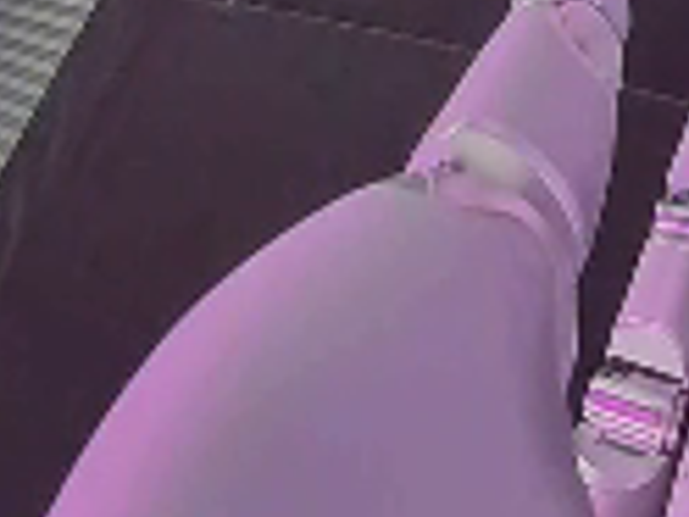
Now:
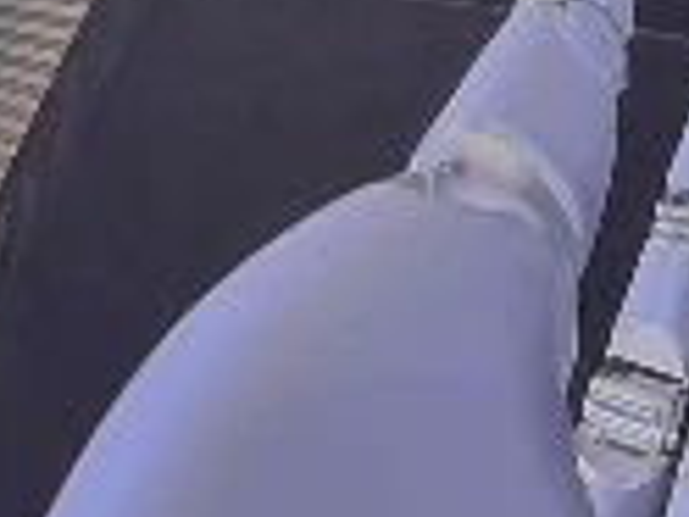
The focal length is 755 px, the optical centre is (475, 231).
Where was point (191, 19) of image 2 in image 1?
[186, 42]
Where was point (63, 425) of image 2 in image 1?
[44, 438]
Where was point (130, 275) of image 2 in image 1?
[116, 294]
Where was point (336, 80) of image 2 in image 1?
[327, 116]
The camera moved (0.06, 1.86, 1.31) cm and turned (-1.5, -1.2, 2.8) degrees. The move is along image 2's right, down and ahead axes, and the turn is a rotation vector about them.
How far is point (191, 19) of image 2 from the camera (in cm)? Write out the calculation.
Same point in image 1: (186, 42)
Lens distortion: too large to triangulate
Depth by eye ≈ 106.4 cm
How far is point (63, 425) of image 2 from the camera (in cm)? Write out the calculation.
Same point in image 1: (44, 438)
Lens distortion: too large to triangulate
Depth by eye ≈ 88.4 cm
